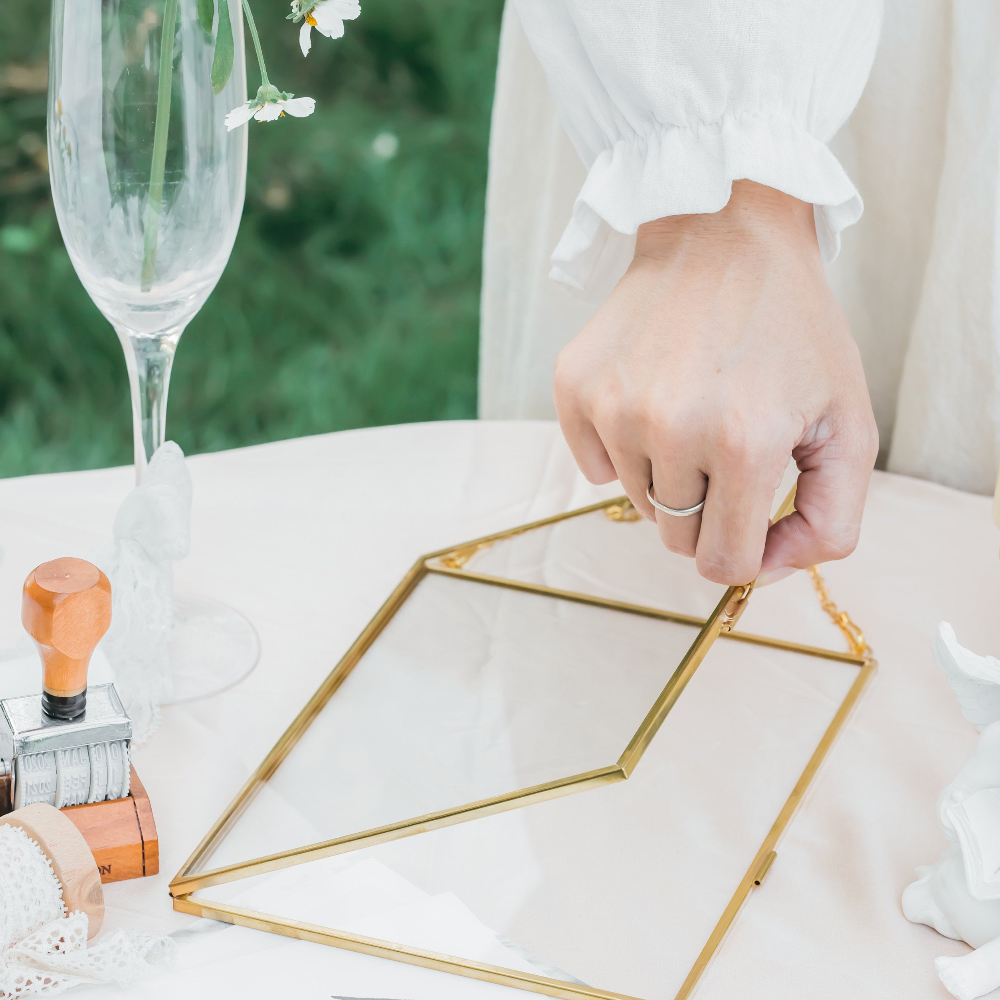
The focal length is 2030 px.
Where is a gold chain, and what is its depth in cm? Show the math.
Pixel: (840, 616)
Endpoints: (808, 567), (866, 656)
Size in pixels = √((866 − 808)² + (656 − 567)²) = 106 px
Actual size ≈ 5.2 cm
Depth = focal length × actual size / size in pixels = 2030 × 5.2 / 106 = 99.6 cm
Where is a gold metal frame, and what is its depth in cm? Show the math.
Pixel: (519, 798)
Endpoints: (174, 903), (868, 649)
Size in pixels = √((868 − 174)² + (903 − 649)²) = 739 px
Actual size ≈ 29.4 cm
Depth = focal length × actual size / size in pixels = 2030 × 29.4 / 739 = 80.8 cm
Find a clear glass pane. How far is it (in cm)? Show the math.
Pixel: (604, 842)
Endpoints: (206, 895), (858, 674)
Size in pixels = √((858 − 206)² + (895 − 674)²) = 688 px
Actual size ≈ 27.8 cm
Depth = focal length × actual size / size in pixels = 2030 × 27.8 / 688 = 82.0 cm
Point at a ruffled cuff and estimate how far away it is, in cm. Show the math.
Pixel: (702, 183)
Endpoints: (573, 210), (836, 159)
Size in pixels = √((836 − 573)² + (210 − 159)²) = 268 px
Actual size ≈ 11.8 cm
Depth = focal length × actual size / size in pixels = 2030 × 11.8 / 268 = 89.4 cm
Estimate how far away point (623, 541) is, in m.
1.031
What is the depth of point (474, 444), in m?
1.186
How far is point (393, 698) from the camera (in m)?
0.892
